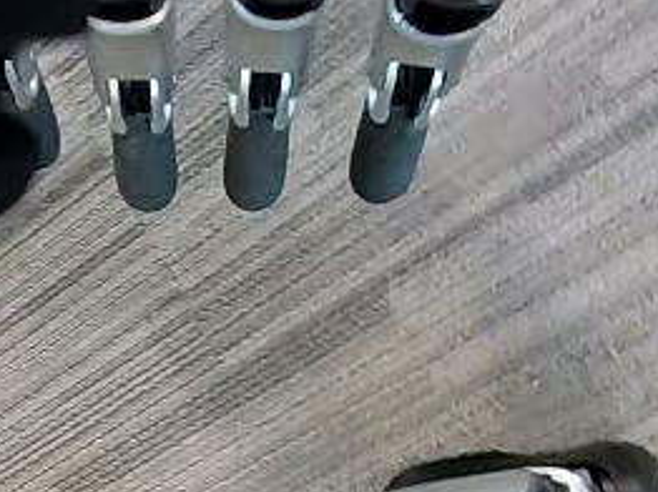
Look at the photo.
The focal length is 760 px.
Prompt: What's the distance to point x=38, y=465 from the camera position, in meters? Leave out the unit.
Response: 0.580

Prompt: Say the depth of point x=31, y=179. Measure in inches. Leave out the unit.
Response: 2.4

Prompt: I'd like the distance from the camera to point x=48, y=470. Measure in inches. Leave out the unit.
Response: 22.7

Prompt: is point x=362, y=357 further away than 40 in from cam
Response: No.

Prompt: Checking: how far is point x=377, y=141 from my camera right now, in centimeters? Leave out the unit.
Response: 18.0

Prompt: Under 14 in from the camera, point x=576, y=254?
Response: No.

